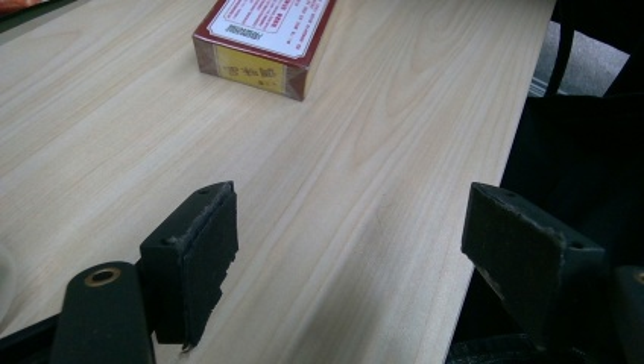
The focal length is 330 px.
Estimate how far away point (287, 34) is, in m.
0.169
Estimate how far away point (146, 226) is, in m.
0.134
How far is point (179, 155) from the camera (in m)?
0.152
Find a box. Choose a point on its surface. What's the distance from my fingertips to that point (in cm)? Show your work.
Where the fingertips would meet: at (350, 204), depth ≈ 11.4 cm
Box: at (258, 35), depth ≈ 16.5 cm
Forward = object depth - fingertip depth = 16.5 - 11.4 = 5.1 cm
Right of the fingertips ≈ -4.1 cm
Down from the fingertips ≈ -8.1 cm
Distance = √(forward² + right² + down²) = √(5.1² + (-4.1)² + (-8.1)²) = 10.4 cm
